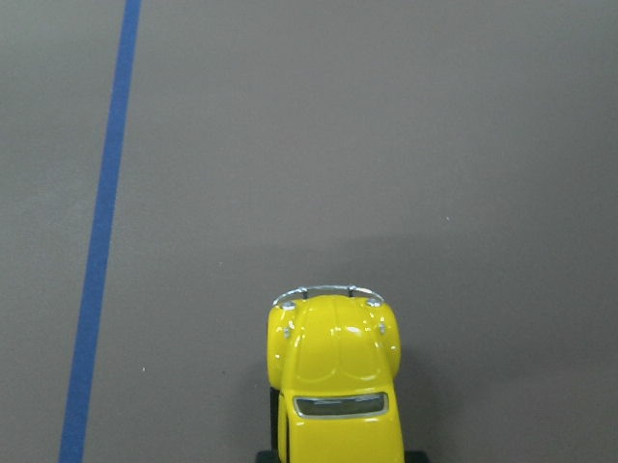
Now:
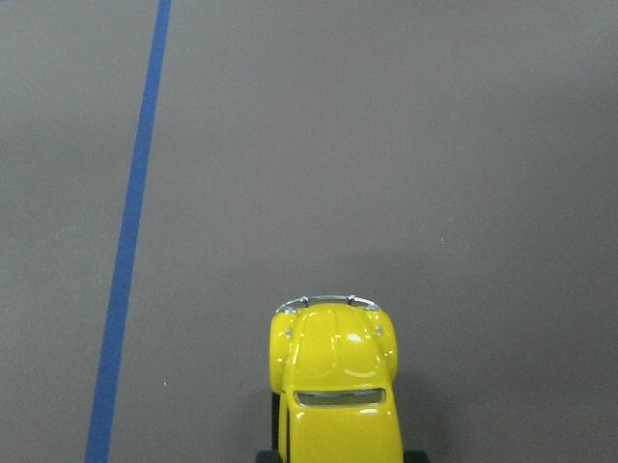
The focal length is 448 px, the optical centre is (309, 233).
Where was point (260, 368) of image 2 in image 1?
[248, 357]
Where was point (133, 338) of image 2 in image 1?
[112, 321]
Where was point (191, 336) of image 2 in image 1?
[174, 320]
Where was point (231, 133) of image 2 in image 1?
[218, 89]
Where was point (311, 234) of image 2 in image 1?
[306, 209]
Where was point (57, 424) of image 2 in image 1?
[31, 414]
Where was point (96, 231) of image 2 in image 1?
[68, 200]
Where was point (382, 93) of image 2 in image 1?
[389, 45]
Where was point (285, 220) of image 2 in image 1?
[277, 192]
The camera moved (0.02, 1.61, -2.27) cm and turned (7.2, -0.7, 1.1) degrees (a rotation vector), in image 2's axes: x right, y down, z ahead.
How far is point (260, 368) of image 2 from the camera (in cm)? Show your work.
Match in image 1: (248, 357)
Lens distortion: small
Corrected for the turn = (248, 357) rotated by (-7.2, 0.7, -1.1) degrees = (254, 421)
Shift in y = 421 - 368 = 53 px
Pixels from centre = 421 - 233 = 188 px
Depth = (focal length * move down - pixels from centre * move ahead) / shift = (448 * 1.61 - 188 * (-2.27)) / 53 = (721.28 - (-426.76)) / 53 = 1148.04 / 53 = 21.7 cm
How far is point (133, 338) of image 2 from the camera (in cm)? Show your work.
Match in image 1: (112, 321)
Lens distortion: small
Corrected for the turn = (112, 321) rotated by (-7.2, 0.7, -1.1) degrees = (114, 385)
Shift in y = 385 - 338 = 47 px
Pixels from centre = 385 - 233 = 152 px
Depth = (focal length * move down - pixels from centre * move ahead) / shift = (448 * 1.61 - 152 * (-2.27)) / 47 = (721.28 - (-345.04)) / 47 = 1066.32 / 47 = 22.7 cm
